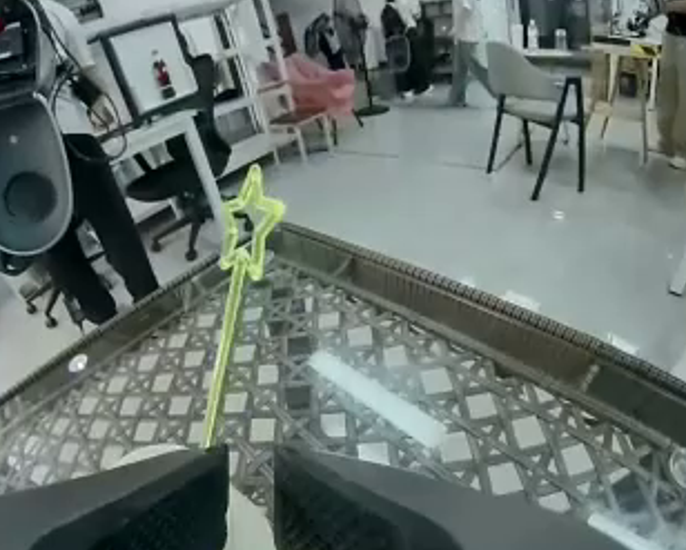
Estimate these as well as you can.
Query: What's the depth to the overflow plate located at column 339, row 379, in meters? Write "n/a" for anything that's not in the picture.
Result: n/a
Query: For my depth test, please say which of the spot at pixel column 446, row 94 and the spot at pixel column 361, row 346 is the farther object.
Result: the spot at pixel column 446, row 94
